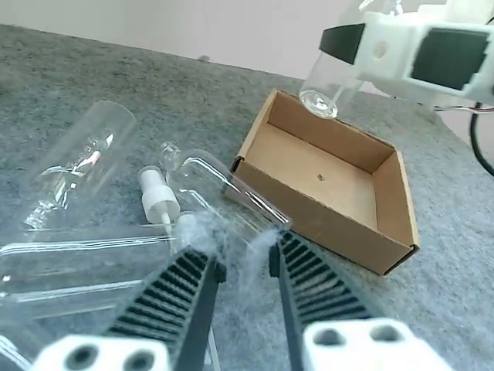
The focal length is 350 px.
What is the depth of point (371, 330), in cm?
7.8
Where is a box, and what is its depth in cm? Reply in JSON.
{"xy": [386, 174], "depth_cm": 37.6}
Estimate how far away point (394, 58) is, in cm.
18.9
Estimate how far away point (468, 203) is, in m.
0.448
